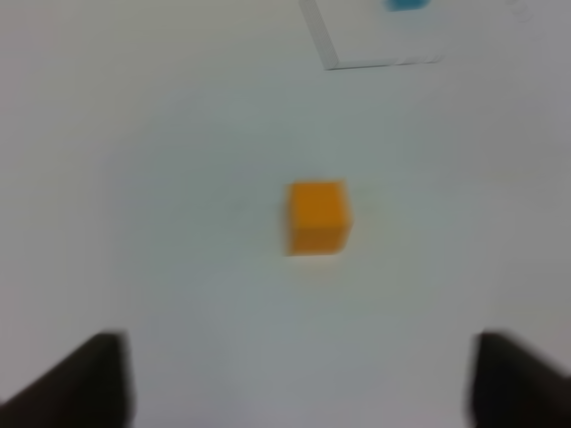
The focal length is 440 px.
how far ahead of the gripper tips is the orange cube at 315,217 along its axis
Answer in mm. 185 millimetres.
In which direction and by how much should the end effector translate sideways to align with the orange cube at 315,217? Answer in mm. Right: 19 millimetres.
